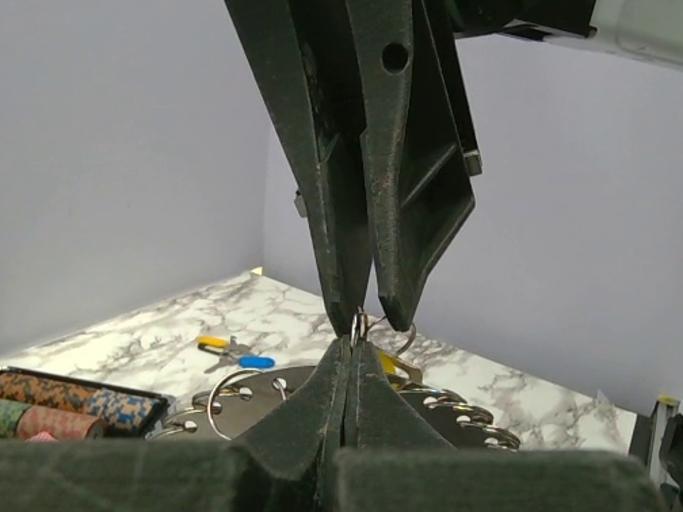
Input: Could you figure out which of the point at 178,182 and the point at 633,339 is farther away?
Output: I think the point at 178,182.
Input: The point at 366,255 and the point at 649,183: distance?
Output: Approximately 63.9 centimetres.
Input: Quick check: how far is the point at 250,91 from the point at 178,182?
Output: Best guess: 20.7 centimetres.
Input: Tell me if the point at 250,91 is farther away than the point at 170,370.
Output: yes
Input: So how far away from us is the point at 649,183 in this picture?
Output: Roughly 67.4 centimetres.
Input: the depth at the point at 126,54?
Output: Depth: 73.5 centimetres.
